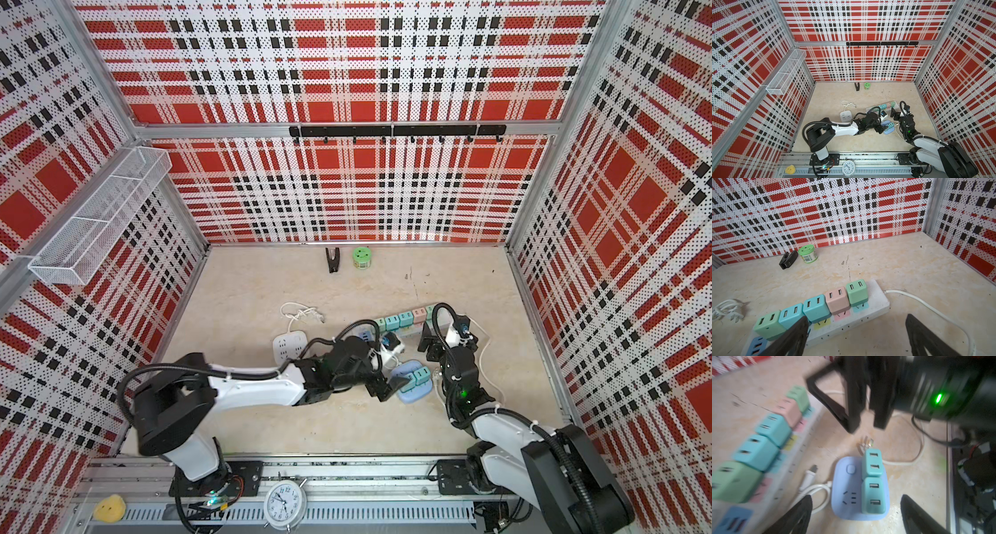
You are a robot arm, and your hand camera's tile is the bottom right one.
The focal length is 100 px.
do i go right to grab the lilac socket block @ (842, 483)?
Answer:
Nope.
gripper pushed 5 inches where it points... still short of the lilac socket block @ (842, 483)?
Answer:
Nope.
